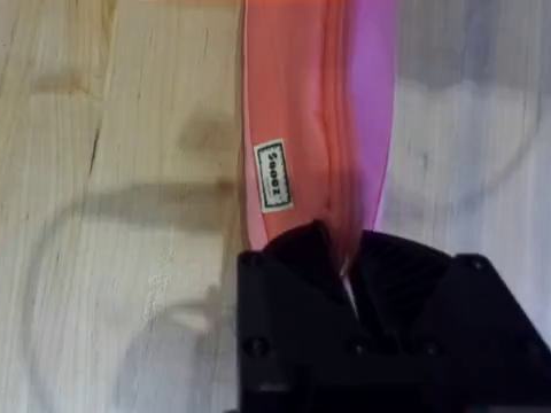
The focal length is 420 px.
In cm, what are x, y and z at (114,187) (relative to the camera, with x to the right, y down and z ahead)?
(-10.0, -1.2, 25.2)

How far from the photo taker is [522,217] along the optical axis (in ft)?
0.929

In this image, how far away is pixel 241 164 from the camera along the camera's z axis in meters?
0.264

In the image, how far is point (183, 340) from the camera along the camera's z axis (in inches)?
9.71

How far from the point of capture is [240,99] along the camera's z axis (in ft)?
0.879

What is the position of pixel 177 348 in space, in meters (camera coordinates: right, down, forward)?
(-0.059, 0.085, 0.246)

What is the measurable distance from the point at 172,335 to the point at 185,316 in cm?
1.4

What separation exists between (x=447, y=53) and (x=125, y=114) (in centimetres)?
21.4

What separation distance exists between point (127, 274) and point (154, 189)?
0.054 metres

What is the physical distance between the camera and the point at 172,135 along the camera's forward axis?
0.260 m

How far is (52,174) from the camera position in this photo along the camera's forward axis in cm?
24.8

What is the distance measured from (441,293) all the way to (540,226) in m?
0.200

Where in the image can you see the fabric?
(371, 103)

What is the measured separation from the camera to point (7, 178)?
0.802ft

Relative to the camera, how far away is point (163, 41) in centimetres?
26.6
